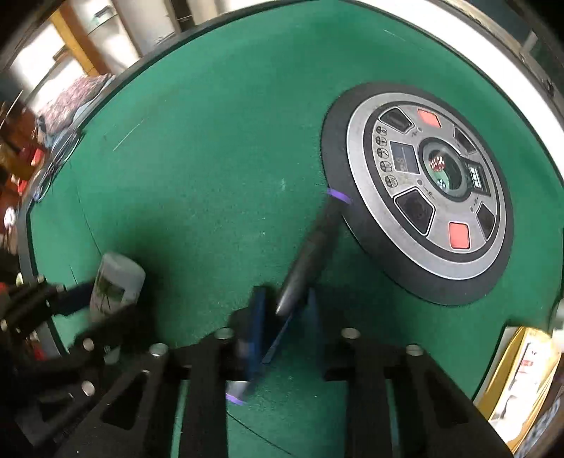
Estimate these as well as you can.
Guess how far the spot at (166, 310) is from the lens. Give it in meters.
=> 0.134 metres
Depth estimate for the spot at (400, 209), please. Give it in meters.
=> 0.146 metres
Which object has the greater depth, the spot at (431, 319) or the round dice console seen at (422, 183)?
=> The round dice console seen at (422, 183)
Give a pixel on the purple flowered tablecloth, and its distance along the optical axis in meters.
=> Not in view
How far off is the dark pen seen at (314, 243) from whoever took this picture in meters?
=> 0.129 metres
